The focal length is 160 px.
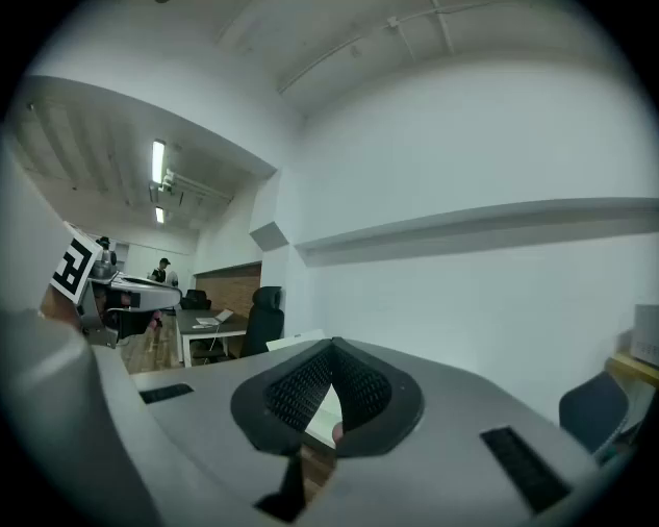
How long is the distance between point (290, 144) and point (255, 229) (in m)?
0.93

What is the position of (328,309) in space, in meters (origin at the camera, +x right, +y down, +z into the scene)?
(-0.007, 0.321, 1.066)

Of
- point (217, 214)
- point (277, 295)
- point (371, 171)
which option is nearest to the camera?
point (371, 171)

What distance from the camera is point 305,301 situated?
47.01 inches

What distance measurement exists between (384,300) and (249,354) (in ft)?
3.25

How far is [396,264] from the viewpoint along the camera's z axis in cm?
83.7

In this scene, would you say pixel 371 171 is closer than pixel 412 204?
No

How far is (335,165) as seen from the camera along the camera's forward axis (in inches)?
39.90

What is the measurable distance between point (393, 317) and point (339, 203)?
0.73 meters

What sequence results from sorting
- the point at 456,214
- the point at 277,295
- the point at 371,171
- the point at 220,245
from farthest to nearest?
1. the point at 220,245
2. the point at 277,295
3. the point at 371,171
4. the point at 456,214

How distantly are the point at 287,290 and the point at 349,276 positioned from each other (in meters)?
0.44

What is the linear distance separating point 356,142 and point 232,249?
2078 mm

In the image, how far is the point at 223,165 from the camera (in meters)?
2.25

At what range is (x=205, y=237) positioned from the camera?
3.75 m

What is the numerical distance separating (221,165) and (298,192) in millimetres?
2328

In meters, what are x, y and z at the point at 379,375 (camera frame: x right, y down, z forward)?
(0.025, 0.056, 0.067)

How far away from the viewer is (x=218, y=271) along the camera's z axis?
267.7 centimetres

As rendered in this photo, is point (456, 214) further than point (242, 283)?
No

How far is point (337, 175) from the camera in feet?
3.22

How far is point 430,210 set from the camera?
2.009 feet

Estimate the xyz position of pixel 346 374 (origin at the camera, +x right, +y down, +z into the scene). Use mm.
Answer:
(11, 72, 90)

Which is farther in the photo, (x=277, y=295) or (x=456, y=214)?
(x=277, y=295)

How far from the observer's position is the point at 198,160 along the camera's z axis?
206.5 centimetres
